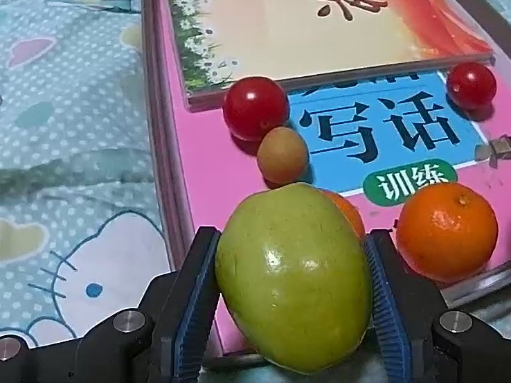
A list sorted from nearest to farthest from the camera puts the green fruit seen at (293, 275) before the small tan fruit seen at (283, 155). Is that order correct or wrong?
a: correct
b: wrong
a
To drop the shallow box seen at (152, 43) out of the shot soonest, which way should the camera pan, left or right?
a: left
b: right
b
